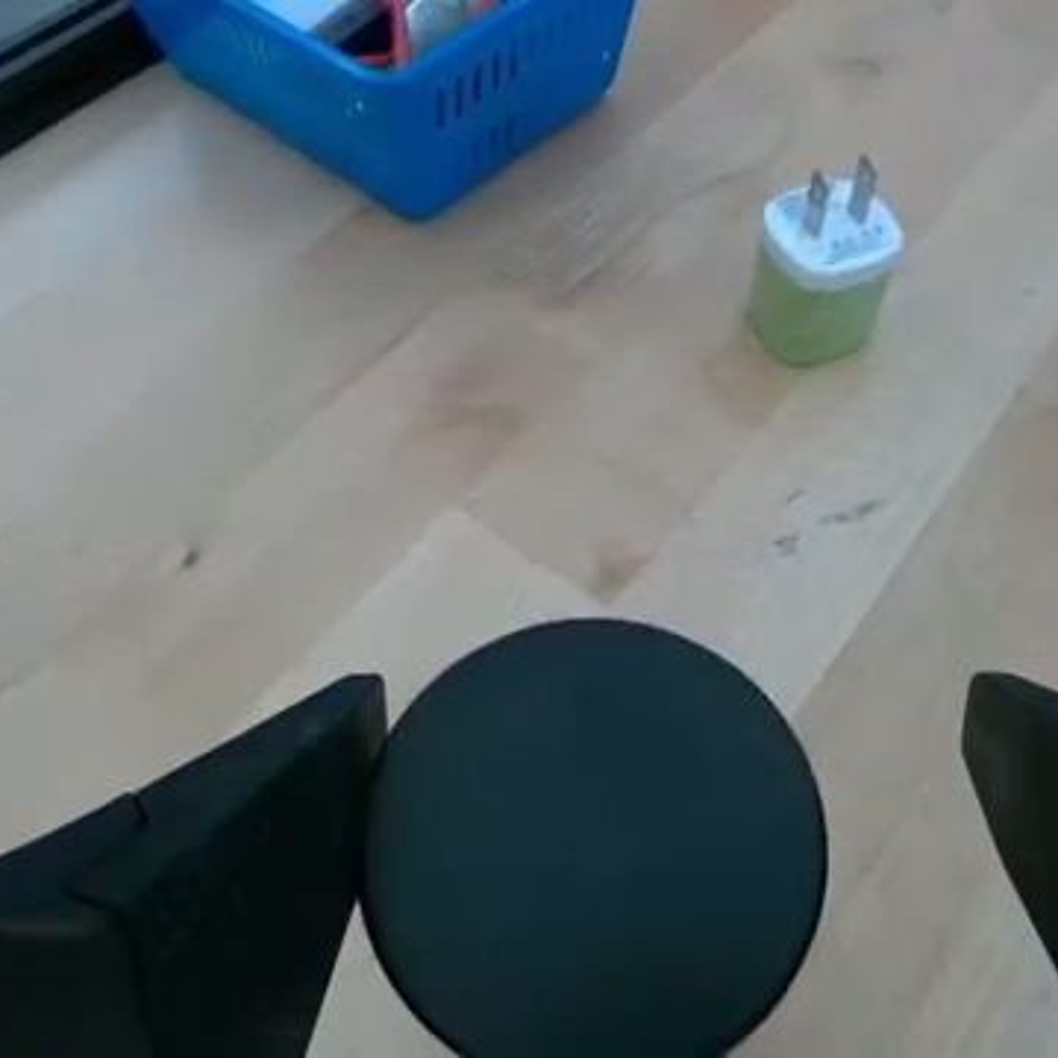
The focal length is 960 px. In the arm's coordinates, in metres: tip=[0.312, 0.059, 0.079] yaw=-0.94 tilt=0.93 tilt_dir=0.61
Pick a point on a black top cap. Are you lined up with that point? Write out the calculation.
Black top cap: pixel (592, 839)
Going straight down, the gripper lands at: (671, 705)
Offset right in the picture: about -0.009 m
Offset up in the picture: about -0.019 m
Picture right, in the arm's axes = (cos(yaw), sin(yaw)) = (cos(-0.94), sin(-0.94)) = (0.590, -0.808)
Picture up, in the arm's axes = (-sin(yaw), cos(yaw)) = (0.808, 0.590)
Move = offset right * picture right + offset up * picture up = -0.009 * (0.590, -0.808) + (-0.019) * (0.808, 0.590) = (-0.021, -0.004) m
Target = tip + move = (0.312, 0.059) + (-0.021, -0.004) = (0.291, 0.055) m
Length of the move = sqrt((-0.021)^2 + (-0.004)^2) = 0.021 m
Lined up (within 0.02 m)? 0.021 >= 0.02, so no
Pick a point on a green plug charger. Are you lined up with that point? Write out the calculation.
Green plug charger: pixel (824, 271)
Going straight down, the gripper lands at: (671, 705)
Offset right in the picture: about 0.048 m
Offset up in the picture: about 0.131 m
Picture right, in the arm's axes = (cos(yaw), sin(yaw)) = (cos(-0.94), sin(-0.94)) = (0.590, -0.808)
Picture up, in the arm's axes = (-sin(yaw), cos(yaw)) = (0.808, 0.590)
Move = offset right * picture right + offset up * picture up = 0.048 * (0.590, -0.808) + 0.131 * (0.808, 0.590) = (0.134, 0.039) m
Target = tip + move = (0.312, 0.059) + (0.134, 0.039) = (0.446, 0.098) m
Length of the move = sqrt(0.134^2 + 0.039^2) = 0.140 m
Lined up (within 0.02 m)? 0.140 >= 0.02, so no
